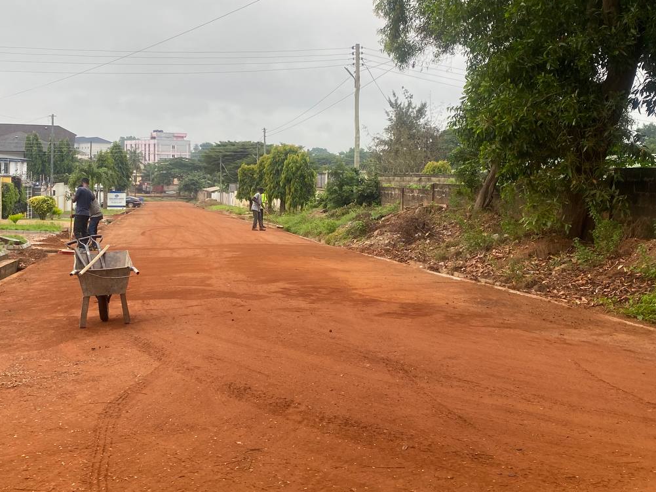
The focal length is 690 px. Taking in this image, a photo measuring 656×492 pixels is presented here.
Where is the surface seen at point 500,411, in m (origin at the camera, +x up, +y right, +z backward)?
(-1.25, 1.30, -5.27)

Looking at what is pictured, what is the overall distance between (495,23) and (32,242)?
1473 cm

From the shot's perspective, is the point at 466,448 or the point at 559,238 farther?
the point at 559,238

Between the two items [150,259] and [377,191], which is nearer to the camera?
[150,259]

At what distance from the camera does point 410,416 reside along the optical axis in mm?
5099

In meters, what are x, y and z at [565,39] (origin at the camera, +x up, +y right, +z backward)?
(3.70, 4.25, -12.30)

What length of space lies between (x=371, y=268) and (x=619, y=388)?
941cm

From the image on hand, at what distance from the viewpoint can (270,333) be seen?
25.7 ft

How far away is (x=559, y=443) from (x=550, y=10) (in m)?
9.87

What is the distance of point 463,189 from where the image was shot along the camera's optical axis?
1920 centimetres

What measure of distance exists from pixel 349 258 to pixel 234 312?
877 cm

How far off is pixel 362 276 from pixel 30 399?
335 inches

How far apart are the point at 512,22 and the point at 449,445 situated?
10.4 meters

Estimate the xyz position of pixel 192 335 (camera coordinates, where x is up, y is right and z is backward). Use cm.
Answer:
(-102, -153, -777)

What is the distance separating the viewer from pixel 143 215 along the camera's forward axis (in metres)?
47.8

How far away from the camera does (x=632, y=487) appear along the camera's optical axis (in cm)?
395

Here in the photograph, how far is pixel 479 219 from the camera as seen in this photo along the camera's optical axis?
58.6 ft

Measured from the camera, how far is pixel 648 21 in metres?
11.9

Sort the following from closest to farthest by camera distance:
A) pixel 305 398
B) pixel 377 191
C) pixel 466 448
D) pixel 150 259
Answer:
pixel 466 448 < pixel 305 398 < pixel 150 259 < pixel 377 191

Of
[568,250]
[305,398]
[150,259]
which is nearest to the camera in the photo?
[305,398]

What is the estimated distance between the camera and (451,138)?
50.3 metres

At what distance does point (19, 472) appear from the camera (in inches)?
159
